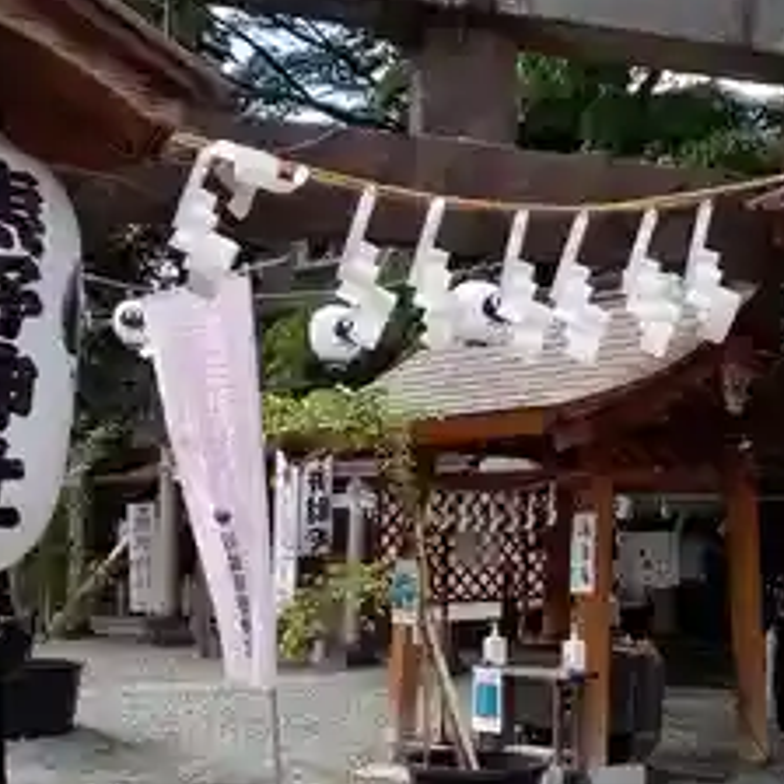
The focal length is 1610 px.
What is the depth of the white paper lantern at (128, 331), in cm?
704.3
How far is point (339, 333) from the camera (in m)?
4.477
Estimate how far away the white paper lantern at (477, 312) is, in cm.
433.6
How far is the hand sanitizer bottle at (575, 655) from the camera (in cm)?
1164.8
